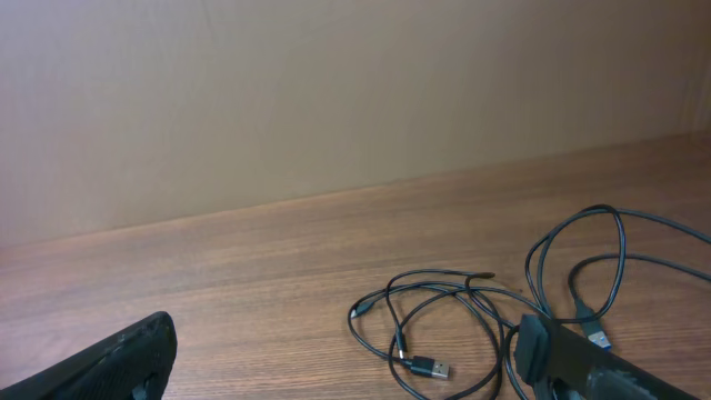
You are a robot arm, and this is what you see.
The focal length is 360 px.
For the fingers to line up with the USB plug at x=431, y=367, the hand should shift 0.062 metres right.
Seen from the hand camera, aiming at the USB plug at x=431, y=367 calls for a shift down.
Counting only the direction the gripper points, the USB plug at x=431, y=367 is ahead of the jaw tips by 0.132 metres.
